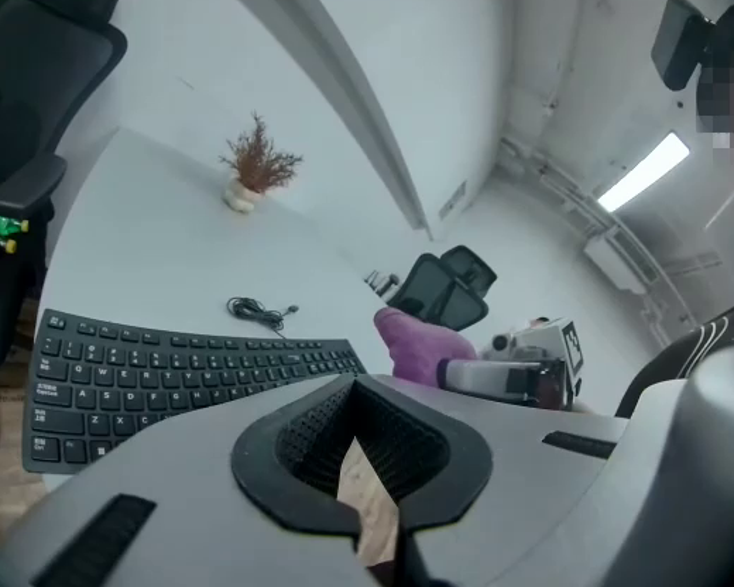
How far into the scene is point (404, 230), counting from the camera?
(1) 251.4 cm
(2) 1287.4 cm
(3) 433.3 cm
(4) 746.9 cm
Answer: 1
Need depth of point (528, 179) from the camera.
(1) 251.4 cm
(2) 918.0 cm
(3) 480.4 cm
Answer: 1
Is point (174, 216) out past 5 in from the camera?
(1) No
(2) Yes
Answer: 2
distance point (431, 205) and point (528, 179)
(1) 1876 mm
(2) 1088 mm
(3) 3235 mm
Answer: 1
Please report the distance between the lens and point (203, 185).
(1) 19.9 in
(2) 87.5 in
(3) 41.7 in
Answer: 1
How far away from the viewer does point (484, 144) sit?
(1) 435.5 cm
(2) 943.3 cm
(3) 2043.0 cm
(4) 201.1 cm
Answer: 4
